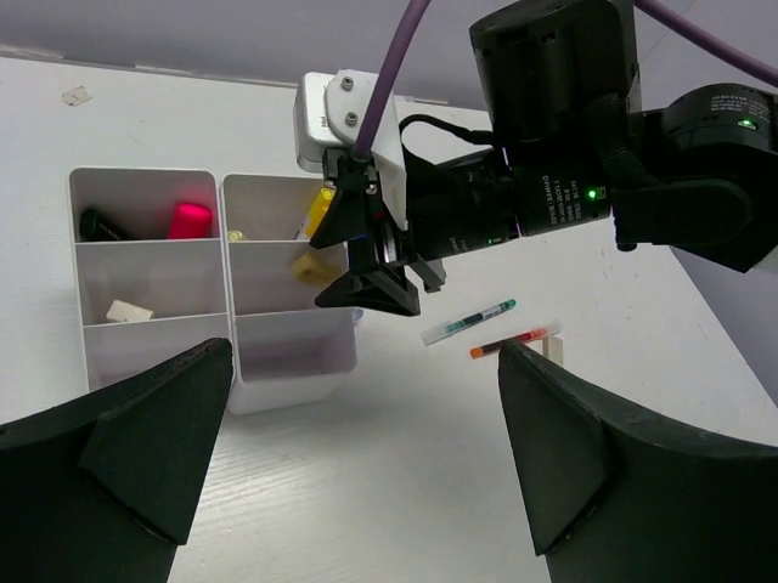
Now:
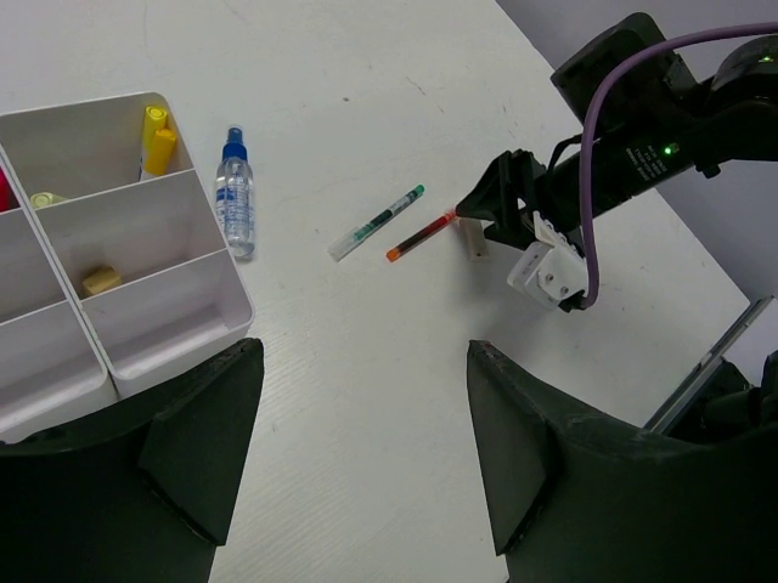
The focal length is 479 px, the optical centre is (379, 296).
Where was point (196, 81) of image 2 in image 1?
hidden
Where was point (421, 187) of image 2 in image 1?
[513, 301]
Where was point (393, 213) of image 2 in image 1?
[484, 317]
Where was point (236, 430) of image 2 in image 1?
on the gripper
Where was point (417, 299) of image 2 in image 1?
[489, 398]
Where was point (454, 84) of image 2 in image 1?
hidden
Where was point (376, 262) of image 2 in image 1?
[459, 355]
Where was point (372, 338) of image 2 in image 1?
[441, 420]
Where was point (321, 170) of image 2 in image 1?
hidden
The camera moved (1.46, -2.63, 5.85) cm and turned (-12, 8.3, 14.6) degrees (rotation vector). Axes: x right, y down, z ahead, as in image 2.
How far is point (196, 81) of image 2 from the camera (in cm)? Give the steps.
In image 1: hidden, so can't triangulate
Depth by eye ≈ 48.3 cm
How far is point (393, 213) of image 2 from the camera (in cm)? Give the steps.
In image 1: (484, 317)
Lens distortion: small
Corrected for the turn = (484, 317) rotated by (12, -8.3, -14.6) degrees = (404, 199)
Parallax in y = 199 − 213 = -14 px
Pixels from centre = 199 − 296 = -97 px
Depth = (focal length × move down − pixels from centre × move ahead) ÷ parallax = (479 × (-2.63) − (-97) × 5.85) ÷ (-14) = (-1259.77 − (-567.45)) ÷ (-14) = -692.32 ÷ (-14) = 49.5 cm
